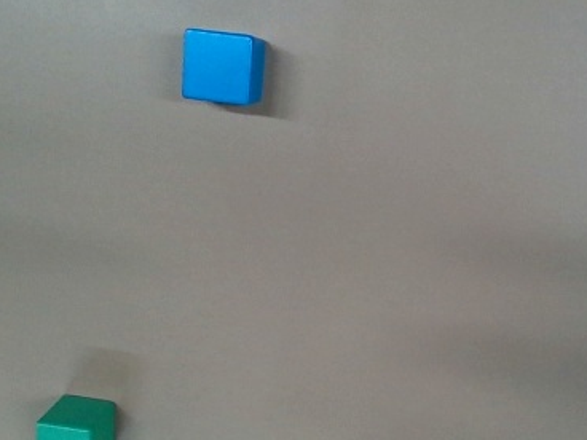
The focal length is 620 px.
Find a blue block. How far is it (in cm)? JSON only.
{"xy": [224, 64], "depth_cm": 43.9}
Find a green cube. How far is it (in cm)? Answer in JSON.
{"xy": [75, 432], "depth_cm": 53.3}
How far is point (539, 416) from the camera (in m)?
0.561
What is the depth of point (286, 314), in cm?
54.3
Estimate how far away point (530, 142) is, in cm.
49.3
